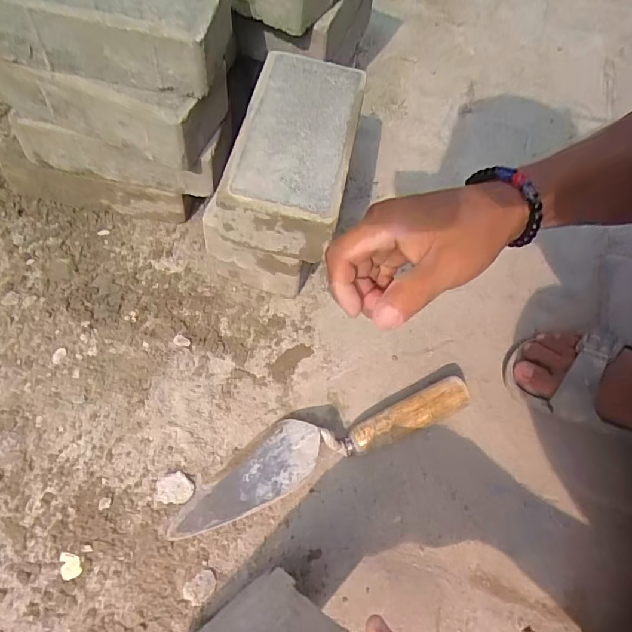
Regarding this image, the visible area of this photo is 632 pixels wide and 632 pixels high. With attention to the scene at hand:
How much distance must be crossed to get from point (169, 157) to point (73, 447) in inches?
11.70

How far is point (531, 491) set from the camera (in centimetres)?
46.6

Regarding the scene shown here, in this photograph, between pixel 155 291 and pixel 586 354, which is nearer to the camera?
pixel 586 354

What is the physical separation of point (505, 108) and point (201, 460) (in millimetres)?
658

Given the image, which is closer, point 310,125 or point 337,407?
point 310,125

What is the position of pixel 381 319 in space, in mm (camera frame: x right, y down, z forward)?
(40, 2, 288)

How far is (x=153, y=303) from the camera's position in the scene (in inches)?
21.12

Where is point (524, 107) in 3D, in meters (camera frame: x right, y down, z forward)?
(0.312, -0.313, 0.715)

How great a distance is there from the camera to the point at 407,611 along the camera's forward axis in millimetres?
409

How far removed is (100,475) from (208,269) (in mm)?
250

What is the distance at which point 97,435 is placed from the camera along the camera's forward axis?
1.543 feet

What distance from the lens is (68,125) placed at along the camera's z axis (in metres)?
0.47

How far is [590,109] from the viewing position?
0.77m

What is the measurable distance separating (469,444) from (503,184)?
0.29 meters

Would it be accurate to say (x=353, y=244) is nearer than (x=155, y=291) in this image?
Yes

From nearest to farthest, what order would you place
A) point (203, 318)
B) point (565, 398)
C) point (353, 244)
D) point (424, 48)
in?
point (353, 244) < point (565, 398) < point (203, 318) < point (424, 48)

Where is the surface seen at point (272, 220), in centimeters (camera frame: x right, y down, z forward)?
(-3.6, -8.0, 39.9)

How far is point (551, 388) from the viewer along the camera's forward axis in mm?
489

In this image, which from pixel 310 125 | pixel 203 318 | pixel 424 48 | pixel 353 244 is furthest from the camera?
pixel 424 48

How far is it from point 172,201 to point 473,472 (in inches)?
17.40

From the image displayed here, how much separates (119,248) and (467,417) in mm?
438

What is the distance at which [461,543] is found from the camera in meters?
0.44

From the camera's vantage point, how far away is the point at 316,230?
1.318 ft
